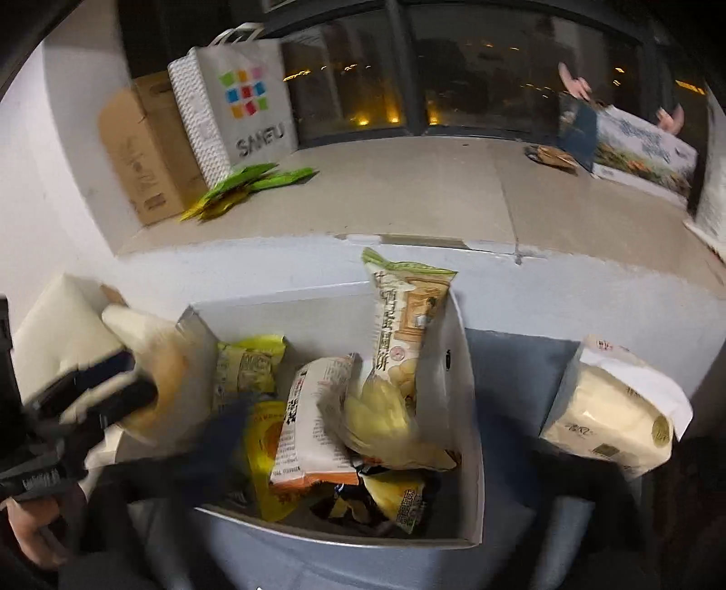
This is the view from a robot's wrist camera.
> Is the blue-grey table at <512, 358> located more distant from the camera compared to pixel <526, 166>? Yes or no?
No.
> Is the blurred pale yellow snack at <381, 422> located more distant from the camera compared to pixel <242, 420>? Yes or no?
No.
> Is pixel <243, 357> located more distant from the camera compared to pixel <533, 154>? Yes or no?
No.
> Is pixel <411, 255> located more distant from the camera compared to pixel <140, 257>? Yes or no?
No.
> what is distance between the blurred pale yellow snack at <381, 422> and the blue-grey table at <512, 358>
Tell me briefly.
Around 18.8 centimeters, point to point.
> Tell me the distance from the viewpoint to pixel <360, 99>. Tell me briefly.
60.7 centimeters, roughly.
